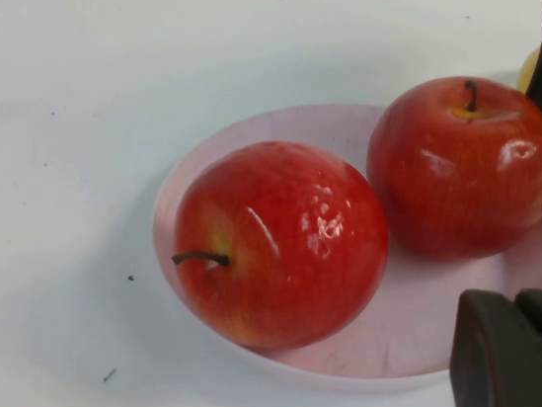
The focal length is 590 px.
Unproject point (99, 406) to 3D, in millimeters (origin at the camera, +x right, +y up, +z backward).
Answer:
(-66, -79, -232)

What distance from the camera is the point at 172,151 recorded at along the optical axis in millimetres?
348

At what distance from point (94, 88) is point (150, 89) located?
3.7 centimetres

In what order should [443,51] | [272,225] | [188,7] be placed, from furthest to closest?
[188,7] > [443,51] > [272,225]

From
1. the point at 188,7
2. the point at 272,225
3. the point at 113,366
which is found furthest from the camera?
the point at 188,7

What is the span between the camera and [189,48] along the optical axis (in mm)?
436

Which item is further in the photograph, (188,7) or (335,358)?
(188,7)

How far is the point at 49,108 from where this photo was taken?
1.256 ft

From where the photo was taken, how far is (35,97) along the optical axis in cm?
39.2

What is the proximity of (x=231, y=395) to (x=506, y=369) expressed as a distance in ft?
0.555

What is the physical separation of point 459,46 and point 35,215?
309 millimetres

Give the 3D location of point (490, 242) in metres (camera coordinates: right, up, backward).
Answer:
(0.090, -0.016, -0.245)

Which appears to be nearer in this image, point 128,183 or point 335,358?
point 335,358

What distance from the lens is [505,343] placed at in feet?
0.290

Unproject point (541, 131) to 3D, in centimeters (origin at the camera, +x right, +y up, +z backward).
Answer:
(10.9, 2.9, -24.1)

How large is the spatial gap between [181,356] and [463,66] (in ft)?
0.929

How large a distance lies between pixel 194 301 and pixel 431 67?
27.0cm

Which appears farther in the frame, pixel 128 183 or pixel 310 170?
pixel 128 183

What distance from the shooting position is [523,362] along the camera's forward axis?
0.083 metres

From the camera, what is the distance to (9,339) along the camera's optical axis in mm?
256

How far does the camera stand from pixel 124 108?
38.2cm

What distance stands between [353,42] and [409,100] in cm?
19.5

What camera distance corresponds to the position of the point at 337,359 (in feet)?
0.799
